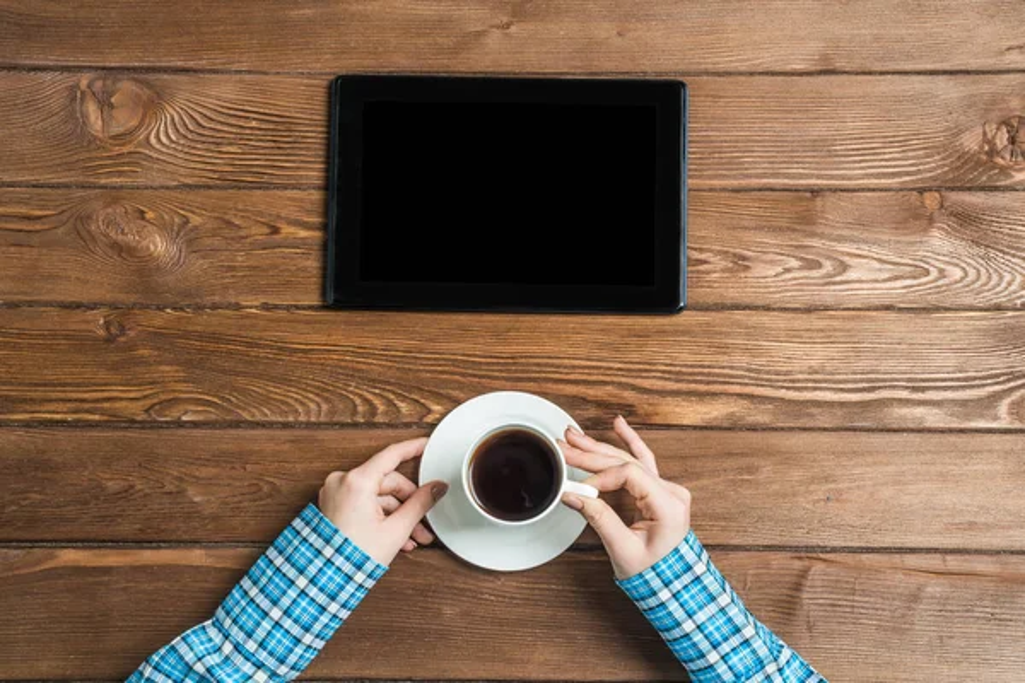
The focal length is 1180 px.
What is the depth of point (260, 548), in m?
0.894
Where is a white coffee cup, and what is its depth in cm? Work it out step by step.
Location: (559, 475)
Endpoints: (463, 465), (597, 489)
Span in pixels = sqrt((597 - 463)^2 + (489 - 465)^2) = 136 px
Physical span ≈ 9.2 cm
Distance from the camera = focal length * physical span / span in pixels = 1180 * 9.2 / 136 = 79.8 cm
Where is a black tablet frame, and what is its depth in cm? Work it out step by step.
Location: (504, 294)
Endpoints: (330, 192), (685, 198)
Span in pixels = sqrt((685 - 330)^2 + (198 - 192)^2) = 355 px
Physical span ≈ 26.9 cm
Distance from the camera = focal length * physical span / span in pixels = 1180 * 26.9 / 355 = 89.4 cm
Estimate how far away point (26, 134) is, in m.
0.919
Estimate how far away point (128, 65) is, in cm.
92.2
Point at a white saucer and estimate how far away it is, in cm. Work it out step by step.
Location: (460, 509)
Endpoints: (480, 396), (509, 571)
Span in pixels = sqrt((509 - 480)^2 + (571 - 396)^2) = 177 px
Physical span ≈ 13.0 cm
Distance from the camera = focal length * physical span / span in pixels = 1180 * 13.0 / 177 = 86.7 cm
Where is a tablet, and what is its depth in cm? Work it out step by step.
Location: (508, 195)
Endpoints: (330, 192), (685, 195)
Span in pixels = sqrt((685 - 330)^2 + (195 - 192)^2) = 355 px
Physical span ≈ 26.8 cm
Distance from the camera = focal length * physical span / span in pixels = 1180 * 26.8 / 355 = 89.1 cm
